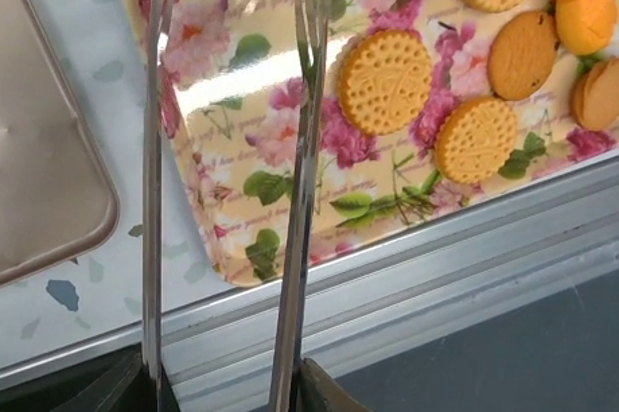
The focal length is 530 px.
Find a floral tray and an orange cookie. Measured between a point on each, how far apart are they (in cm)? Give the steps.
Floral tray: pixel (230, 62), depth ≈ 23.5 cm
Orange cookie: pixel (385, 76), depth ≈ 24.7 cm
Difference across the image ≈ 7.3 cm
Depth difference = 24.7 - 23.5 = 1.2 cm
Straight-line distance = √(difference across the image² + depth difference²) = √(7.3² + 1.2²) = 7.4 cm
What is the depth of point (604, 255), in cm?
37.4
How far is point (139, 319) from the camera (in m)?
0.290
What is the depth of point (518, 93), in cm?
27.8
